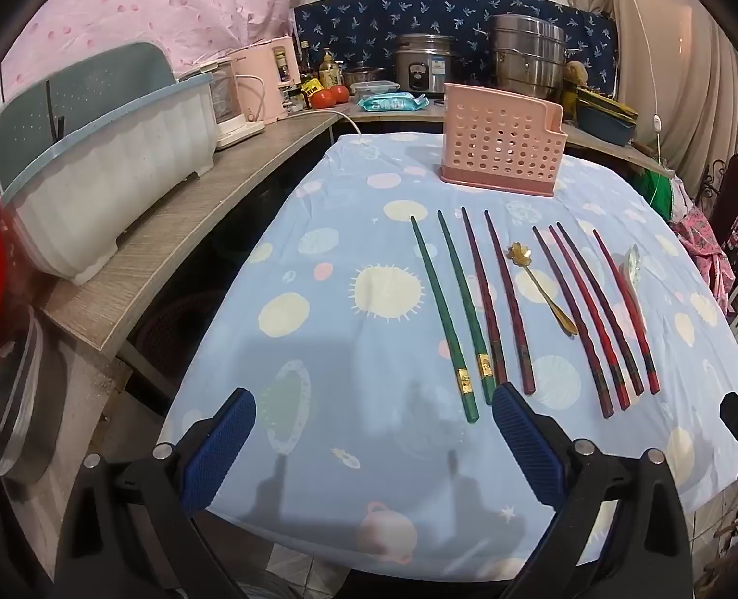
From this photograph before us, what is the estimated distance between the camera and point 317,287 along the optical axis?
269mm

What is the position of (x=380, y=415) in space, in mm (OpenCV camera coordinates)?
(8, 77, 185)

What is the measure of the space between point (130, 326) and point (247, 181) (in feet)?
0.820

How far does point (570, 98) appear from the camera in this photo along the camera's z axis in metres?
0.717

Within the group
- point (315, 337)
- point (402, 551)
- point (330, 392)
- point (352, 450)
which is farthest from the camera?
point (315, 337)

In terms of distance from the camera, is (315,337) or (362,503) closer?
(362,503)

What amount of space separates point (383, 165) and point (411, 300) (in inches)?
11.59

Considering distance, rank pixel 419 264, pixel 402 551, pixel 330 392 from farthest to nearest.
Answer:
pixel 419 264, pixel 330 392, pixel 402 551

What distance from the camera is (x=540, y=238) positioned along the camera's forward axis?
0.298 meters

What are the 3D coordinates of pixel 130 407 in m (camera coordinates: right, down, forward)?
(-0.286, 0.128, 0.251)

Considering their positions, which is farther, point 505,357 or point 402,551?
point 505,357

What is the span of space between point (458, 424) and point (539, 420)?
0.346 ft

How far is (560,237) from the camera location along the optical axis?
0.301m

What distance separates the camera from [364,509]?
0.141 meters

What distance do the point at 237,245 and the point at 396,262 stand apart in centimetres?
50.9

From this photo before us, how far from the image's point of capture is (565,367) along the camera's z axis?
0.192 m

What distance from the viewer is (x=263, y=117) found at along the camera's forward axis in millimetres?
636

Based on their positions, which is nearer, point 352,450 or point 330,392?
point 352,450

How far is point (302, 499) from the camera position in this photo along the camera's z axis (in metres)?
0.147

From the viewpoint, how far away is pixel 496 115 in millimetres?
304

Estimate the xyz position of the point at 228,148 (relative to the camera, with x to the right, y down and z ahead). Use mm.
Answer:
(-309, -333, 536)

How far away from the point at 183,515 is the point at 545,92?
1147 millimetres

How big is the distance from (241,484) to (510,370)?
0.206m
